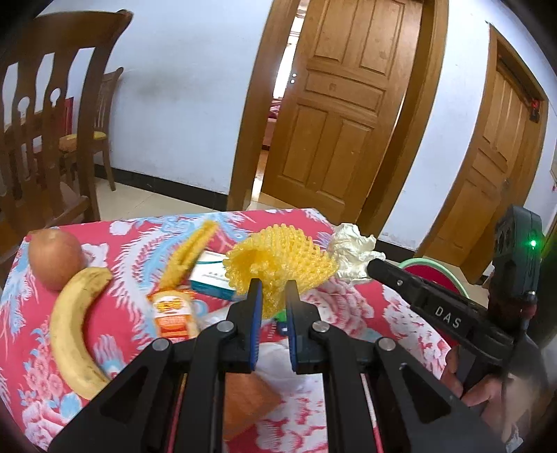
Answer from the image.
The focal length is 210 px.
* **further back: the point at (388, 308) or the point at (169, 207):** the point at (169, 207)
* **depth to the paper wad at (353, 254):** 20.2 centimeters
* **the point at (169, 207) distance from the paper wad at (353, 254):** 136.9 centimeters
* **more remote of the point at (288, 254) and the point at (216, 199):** the point at (216, 199)
